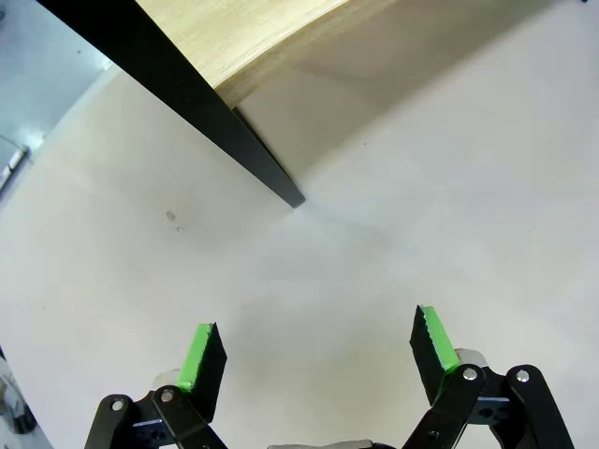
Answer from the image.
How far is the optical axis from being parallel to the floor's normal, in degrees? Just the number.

10

